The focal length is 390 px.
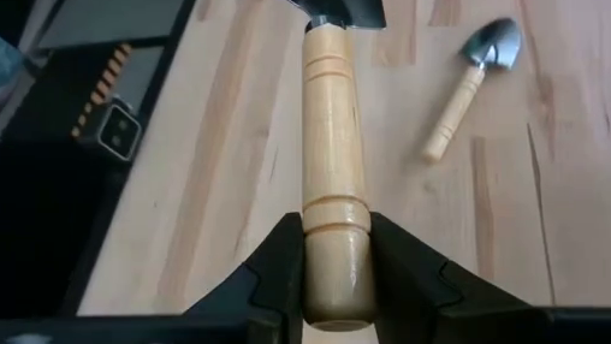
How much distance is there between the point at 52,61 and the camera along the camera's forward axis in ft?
6.386

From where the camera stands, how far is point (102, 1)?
211.6 centimetres

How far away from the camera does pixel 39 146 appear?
0.635 metres

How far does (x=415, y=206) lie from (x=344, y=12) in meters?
0.201

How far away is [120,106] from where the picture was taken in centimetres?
37.7

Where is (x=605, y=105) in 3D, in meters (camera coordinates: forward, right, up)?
(0.304, 0.235, 0.052)

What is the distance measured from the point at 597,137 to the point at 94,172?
1.473 ft

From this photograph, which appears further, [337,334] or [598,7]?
[598,7]

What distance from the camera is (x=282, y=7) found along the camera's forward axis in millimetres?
452

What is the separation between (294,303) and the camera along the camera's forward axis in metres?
0.074

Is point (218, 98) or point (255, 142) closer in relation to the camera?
point (255, 142)

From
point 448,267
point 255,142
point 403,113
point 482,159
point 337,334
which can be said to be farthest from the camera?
point 255,142

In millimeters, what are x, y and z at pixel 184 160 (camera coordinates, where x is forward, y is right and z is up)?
(380, -118, 11)

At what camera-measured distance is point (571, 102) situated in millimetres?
312

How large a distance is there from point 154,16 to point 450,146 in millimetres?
1983

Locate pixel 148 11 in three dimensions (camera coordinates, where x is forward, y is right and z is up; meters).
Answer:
(1.967, -0.799, 0.818)

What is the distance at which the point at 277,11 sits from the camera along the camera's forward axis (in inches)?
17.73

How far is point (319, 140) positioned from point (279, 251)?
0.033 m

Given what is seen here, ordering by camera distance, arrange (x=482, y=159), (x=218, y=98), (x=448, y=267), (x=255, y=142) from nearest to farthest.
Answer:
(x=448, y=267) → (x=482, y=159) → (x=255, y=142) → (x=218, y=98)

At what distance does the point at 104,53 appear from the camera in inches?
73.57

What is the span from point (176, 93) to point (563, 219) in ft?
1.232

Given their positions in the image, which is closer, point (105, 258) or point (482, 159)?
point (482, 159)

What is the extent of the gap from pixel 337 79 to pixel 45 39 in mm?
2519
